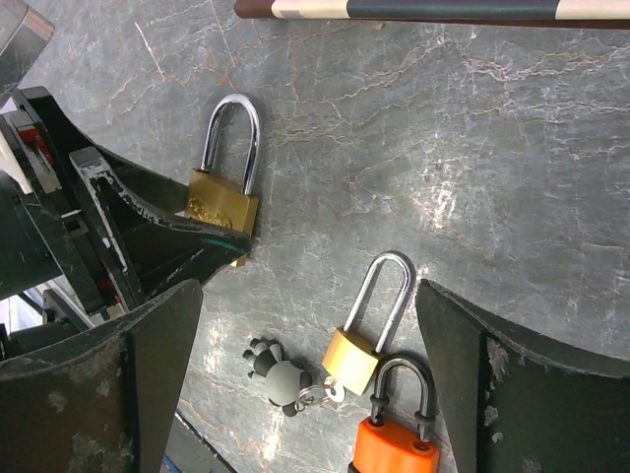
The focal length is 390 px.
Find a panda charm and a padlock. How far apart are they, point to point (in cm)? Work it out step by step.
Panda charm: at (283, 376), depth ≈ 23.9 cm
Padlock: at (350, 359), depth ≈ 21.0 cm
Difference in the image plane ≈ 4.4 cm
Depth difference = 23.9 - 21.0 = 2.9 cm
Distance = sqrt(difference in the image plane^2 + depth difference^2) = sqrt(4.4^2 + 2.9^2) = 5.3 cm
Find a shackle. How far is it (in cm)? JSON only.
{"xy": [234, 99], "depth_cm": 26.1}
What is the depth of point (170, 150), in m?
0.319
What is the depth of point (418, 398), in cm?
20.1
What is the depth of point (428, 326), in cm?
13.5
